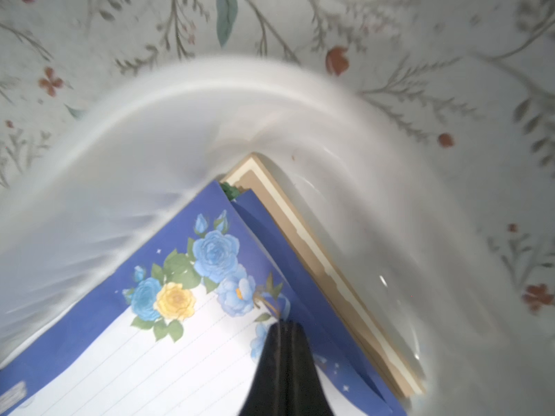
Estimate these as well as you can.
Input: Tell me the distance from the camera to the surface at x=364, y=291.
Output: The surface at x=364, y=291 has a depth from the camera of 107 mm.
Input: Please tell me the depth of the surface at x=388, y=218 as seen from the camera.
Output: The camera sees the surface at x=388, y=218 at a depth of 105 mm.
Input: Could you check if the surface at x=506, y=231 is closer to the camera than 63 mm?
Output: no
